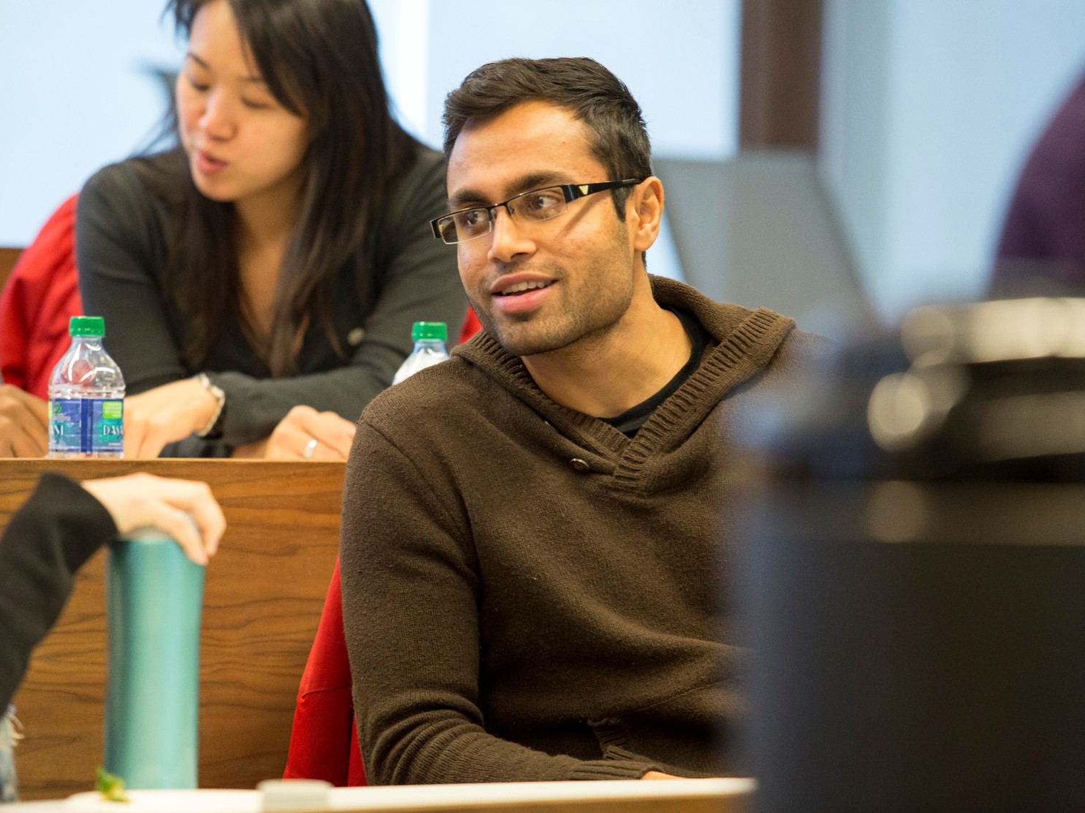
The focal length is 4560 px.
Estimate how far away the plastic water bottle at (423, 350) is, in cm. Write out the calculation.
Edges: (418, 321), (396, 384)
Actual size ≈ 5.8 cm
Size in the image = √((418 − 396)² + (384 − 321)²) = 67 px
Distance = focal length × actual size / size in the image = 4560 × 5.8 / 67 = 394.7 cm
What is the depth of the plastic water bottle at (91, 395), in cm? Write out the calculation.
Edges: (86, 315), (84, 457)
Actual size ≈ 11.6 cm
Size in the image = √((86 − 84)² + (457 − 315)²) = 142 px
Distance = focal length × actual size / size in the image = 4560 × 11.6 / 142 = 372.5 cm
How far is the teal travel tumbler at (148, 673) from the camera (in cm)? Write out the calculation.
Edges: (150, 528), (148, 788)
Actual size ≈ 14.3 cm
Size in the image = √((150 − 148)² + (788 − 528)²) = 260 px
Distance = focal length × actual size / size in the image = 4560 × 14.3 / 260 = 250.8 cm
